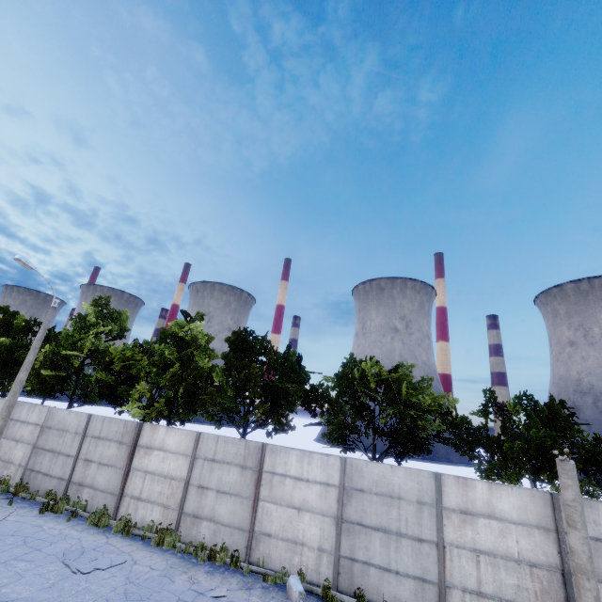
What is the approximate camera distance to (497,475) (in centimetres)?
1279

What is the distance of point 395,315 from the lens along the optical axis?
7981 centimetres

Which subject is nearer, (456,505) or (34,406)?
(456,505)

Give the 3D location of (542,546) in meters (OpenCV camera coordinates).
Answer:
(6.61, 6.74, 8.25)

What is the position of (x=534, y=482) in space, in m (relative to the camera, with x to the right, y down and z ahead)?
(9.11, 7.06, 11.73)

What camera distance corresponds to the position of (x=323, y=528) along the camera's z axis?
9914 millimetres

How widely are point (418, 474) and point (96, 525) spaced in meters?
12.0

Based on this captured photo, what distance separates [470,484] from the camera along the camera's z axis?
9.22 m

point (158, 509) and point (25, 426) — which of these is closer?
point (158, 509)

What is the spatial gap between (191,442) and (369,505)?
7.29 metres

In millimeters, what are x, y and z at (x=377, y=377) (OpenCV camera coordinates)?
(3860, 3860, 15156)

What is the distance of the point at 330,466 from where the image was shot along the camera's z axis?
1053 centimetres

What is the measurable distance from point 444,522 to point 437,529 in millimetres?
277

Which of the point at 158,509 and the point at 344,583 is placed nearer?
the point at 344,583

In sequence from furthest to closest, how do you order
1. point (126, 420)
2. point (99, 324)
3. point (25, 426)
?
point (99, 324)
point (25, 426)
point (126, 420)

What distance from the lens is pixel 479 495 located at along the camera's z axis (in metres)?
9.06

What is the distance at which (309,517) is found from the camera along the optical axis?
1014cm

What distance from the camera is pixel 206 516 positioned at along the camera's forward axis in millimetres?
11156

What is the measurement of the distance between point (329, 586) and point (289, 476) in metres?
3.13

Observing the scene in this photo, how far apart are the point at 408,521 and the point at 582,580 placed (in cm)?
399

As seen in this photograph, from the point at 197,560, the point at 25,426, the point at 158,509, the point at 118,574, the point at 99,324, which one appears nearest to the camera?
the point at 118,574

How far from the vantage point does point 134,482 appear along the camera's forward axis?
12.5m

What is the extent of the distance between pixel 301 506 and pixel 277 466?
1523 millimetres
